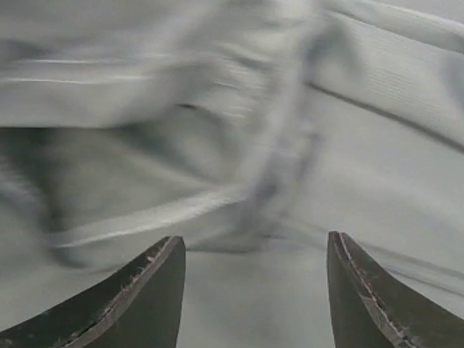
how far the cloth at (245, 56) from gripper fingers
8.7 cm
